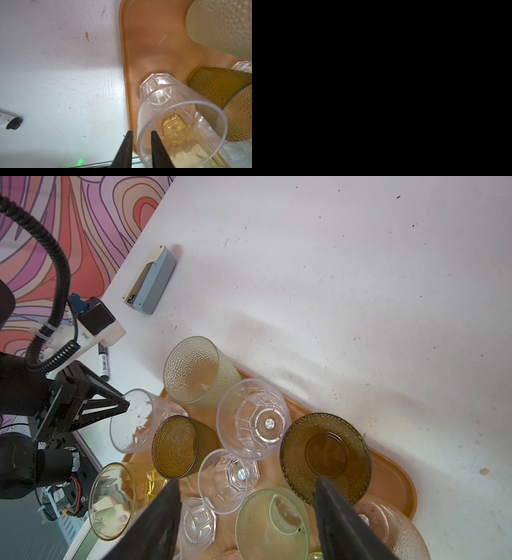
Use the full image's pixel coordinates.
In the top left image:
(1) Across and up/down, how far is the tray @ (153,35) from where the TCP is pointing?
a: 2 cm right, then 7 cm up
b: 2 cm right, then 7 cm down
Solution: a
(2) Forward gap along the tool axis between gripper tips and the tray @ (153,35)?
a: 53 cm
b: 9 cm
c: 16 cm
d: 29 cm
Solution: b
